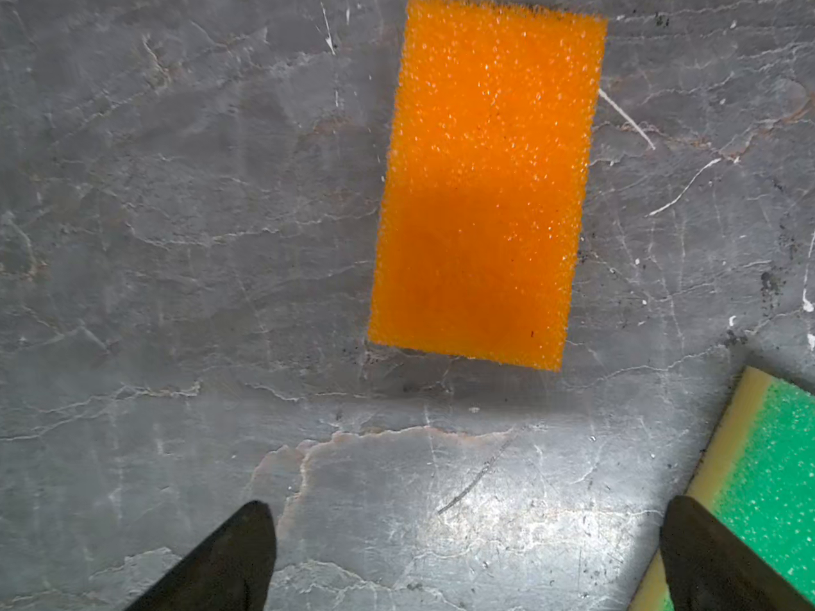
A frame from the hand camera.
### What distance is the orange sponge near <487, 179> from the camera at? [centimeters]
14.7

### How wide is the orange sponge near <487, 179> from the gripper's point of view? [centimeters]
6.8

